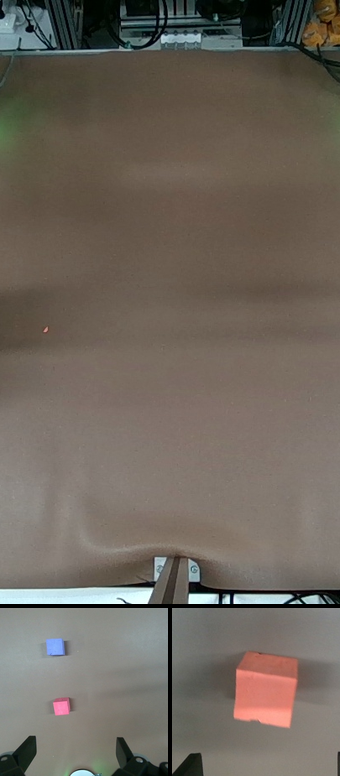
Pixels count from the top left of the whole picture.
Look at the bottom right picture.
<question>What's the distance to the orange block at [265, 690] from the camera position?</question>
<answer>241 mm</answer>
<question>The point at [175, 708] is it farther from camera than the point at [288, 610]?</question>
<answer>yes</answer>
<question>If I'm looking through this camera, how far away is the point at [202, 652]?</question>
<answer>294 mm</answer>
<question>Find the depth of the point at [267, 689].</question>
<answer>240 mm</answer>
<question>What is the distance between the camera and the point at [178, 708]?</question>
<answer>340 mm</answer>
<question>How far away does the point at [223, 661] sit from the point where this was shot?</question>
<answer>295 mm</answer>
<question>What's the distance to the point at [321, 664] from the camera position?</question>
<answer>272 mm</answer>
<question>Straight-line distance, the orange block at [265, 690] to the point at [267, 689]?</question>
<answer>3 mm</answer>
